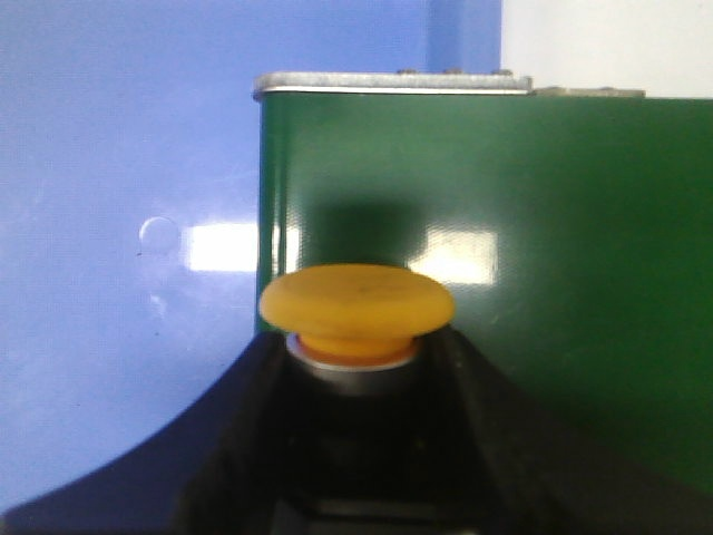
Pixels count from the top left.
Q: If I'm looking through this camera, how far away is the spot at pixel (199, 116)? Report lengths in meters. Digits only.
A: 0.23
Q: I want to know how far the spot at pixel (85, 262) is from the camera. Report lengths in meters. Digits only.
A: 0.23
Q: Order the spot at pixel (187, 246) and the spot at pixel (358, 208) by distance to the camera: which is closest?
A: spot at pixel (358, 208)
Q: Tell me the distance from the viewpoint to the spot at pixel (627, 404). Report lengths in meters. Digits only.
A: 0.16
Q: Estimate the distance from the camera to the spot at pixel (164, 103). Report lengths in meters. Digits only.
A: 0.23
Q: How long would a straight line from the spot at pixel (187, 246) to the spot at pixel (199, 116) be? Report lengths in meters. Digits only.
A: 0.05
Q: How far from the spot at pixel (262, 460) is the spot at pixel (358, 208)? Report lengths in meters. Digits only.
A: 0.08
